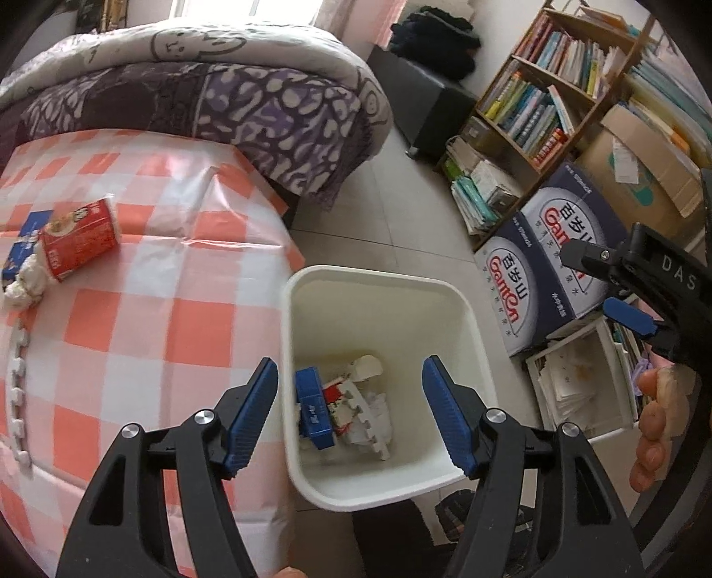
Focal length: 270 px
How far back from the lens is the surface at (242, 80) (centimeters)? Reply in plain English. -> The surface at (242, 80) has a depth from the camera of 32.5 centimeters.
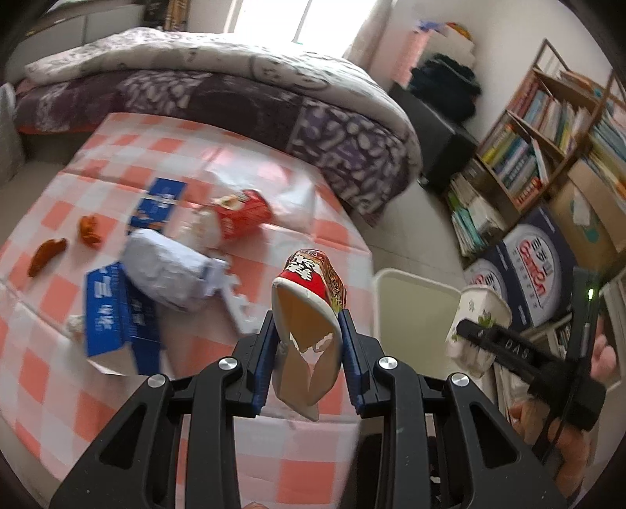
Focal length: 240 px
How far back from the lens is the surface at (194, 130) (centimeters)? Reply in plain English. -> The surface at (194, 130) has a depth from the camera of 43.7 centimeters.
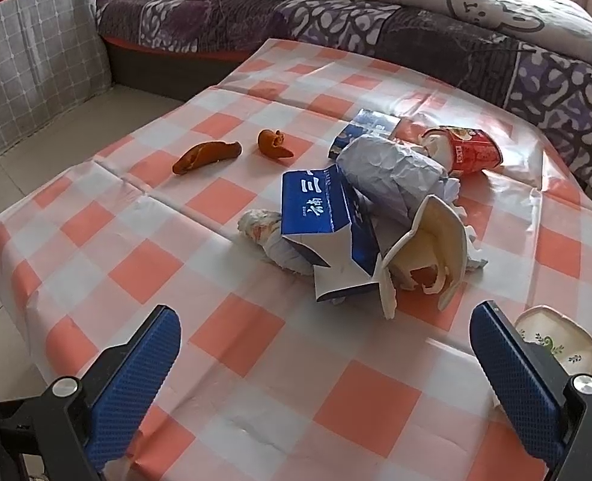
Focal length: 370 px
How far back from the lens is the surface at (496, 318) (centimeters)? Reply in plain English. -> The surface at (496, 318) has a depth from the camera of 9.3 centimeters.
